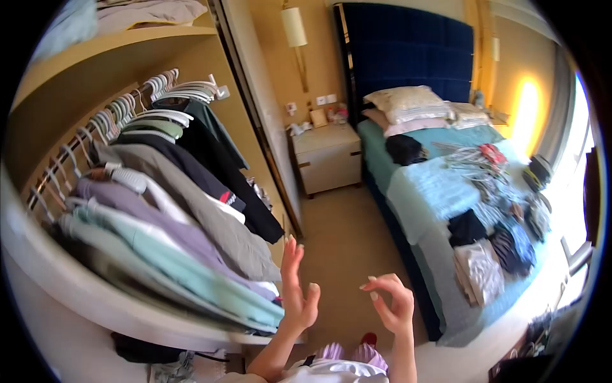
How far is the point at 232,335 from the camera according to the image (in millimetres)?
340

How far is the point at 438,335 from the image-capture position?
28.24 inches

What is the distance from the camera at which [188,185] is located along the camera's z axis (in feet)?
1.215

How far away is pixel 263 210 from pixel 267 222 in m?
0.070

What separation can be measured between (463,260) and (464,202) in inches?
16.51

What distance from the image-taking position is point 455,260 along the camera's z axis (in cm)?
69.0

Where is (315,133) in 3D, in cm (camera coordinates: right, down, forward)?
(16.7, -59.6, 179.5)

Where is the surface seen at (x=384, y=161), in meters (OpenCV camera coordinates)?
(0.629, -0.255, 1.326)

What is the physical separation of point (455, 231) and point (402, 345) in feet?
2.741

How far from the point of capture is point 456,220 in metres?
0.826

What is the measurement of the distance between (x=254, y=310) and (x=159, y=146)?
1.524 feet

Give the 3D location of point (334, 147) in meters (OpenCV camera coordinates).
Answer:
(0.324, -0.442, 1.710)

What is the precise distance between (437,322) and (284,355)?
1.048m

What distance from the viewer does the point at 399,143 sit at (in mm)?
1301

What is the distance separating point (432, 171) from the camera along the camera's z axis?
1.100 m

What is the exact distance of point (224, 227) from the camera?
0.412 metres

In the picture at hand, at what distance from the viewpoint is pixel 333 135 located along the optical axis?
5.861 ft

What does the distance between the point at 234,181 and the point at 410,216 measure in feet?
3.326
